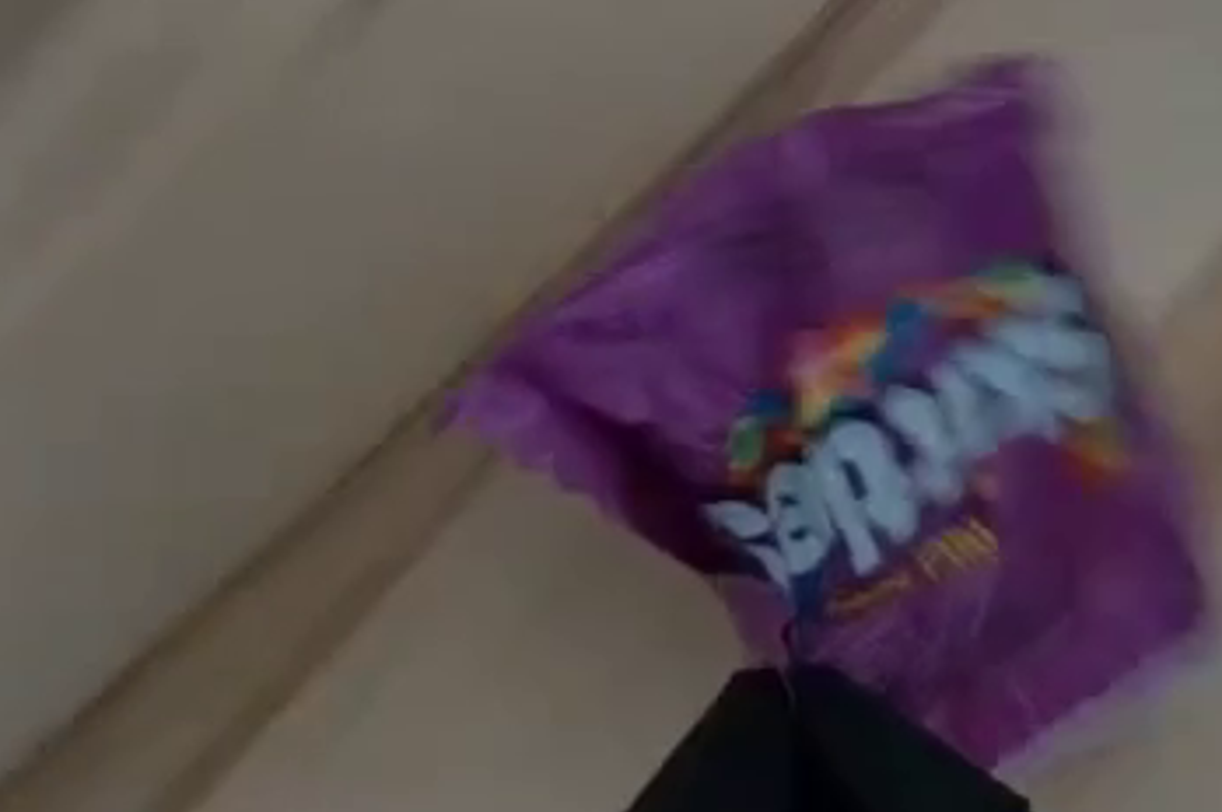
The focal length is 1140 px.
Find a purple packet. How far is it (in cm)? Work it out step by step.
Location: (821, 390)
Edges: (697, 176), (1068, 712)
Size in the image = √((1068 − 697)² + (712 − 176)²) = 652 px
True size ≈ 6.8 cm
Depth = focal length × true size ÷ size in the image = 1140 × 6.8 ÷ 652 = 11.9 cm
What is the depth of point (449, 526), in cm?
12.8
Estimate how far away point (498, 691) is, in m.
0.130
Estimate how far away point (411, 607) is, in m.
0.129
